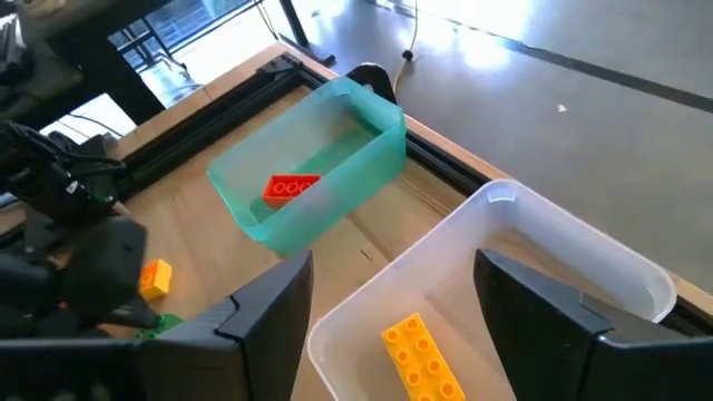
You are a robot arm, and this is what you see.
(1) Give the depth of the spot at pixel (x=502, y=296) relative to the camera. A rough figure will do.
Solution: around 0.09 m
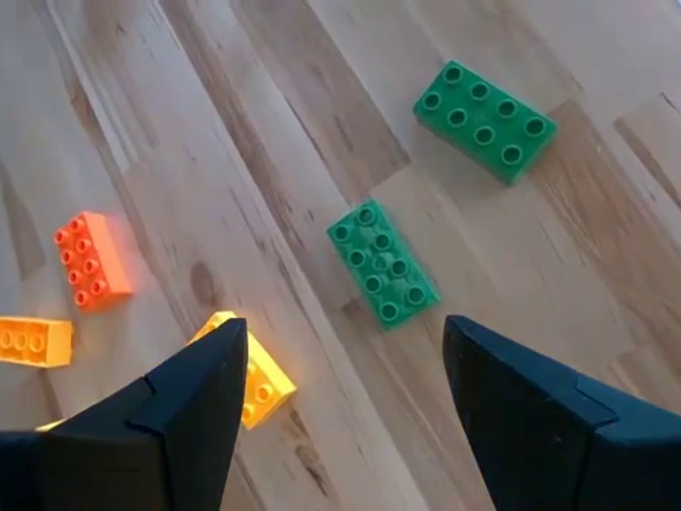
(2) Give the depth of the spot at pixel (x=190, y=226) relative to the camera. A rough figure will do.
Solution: around 0.30 m
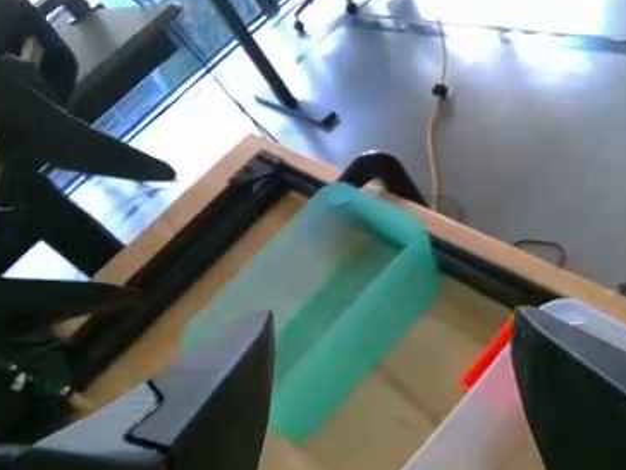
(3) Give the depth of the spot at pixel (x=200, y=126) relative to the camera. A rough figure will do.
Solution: around 3.13 m
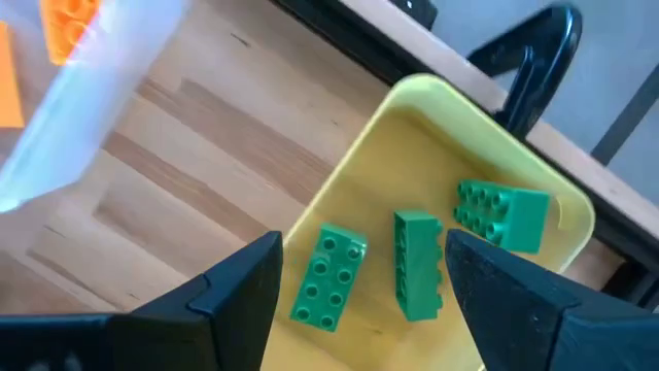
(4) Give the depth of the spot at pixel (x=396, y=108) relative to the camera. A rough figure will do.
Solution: around 0.22 m
